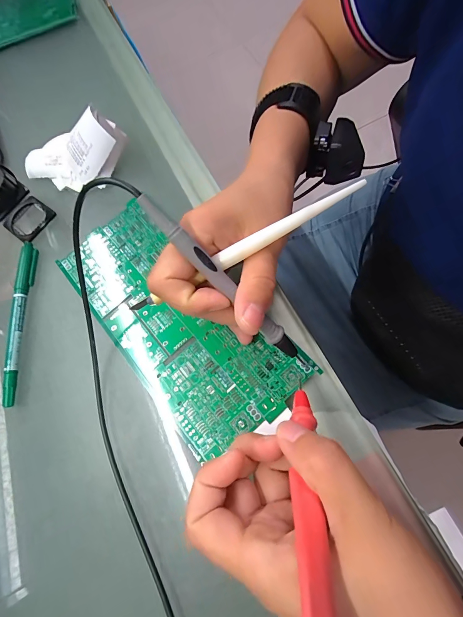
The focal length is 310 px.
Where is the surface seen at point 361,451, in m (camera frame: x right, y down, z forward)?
(0.082, 0.090, 0.193)

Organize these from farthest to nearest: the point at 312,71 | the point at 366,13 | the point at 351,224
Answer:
the point at 351,224 → the point at 312,71 → the point at 366,13

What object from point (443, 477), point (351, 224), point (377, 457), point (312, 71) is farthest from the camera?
point (443, 477)

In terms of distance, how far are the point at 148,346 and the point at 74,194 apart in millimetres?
180

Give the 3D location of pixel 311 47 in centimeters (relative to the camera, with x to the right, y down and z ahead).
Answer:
(7.3, -23.9, 28.1)

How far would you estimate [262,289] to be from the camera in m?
0.167

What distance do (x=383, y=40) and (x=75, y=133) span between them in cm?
27.5

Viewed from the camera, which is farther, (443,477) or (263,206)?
(443,477)

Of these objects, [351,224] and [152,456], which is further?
[351,224]

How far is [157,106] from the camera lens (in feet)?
1.080

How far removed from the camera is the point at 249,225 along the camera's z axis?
179 mm

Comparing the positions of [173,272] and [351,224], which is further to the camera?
[351,224]

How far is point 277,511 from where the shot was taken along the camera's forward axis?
0.501 ft

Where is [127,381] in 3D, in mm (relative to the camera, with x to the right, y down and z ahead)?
(-77, 54, 227)

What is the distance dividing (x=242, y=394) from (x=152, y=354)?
7.4 centimetres

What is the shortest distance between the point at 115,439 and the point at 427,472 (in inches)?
29.26

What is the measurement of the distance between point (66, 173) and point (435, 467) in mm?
871

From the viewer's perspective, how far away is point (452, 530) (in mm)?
577

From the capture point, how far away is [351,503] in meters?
0.121

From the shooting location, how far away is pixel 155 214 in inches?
6.08

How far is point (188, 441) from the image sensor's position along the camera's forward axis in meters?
0.204

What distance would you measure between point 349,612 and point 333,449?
0.052m

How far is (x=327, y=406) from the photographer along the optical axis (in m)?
0.205
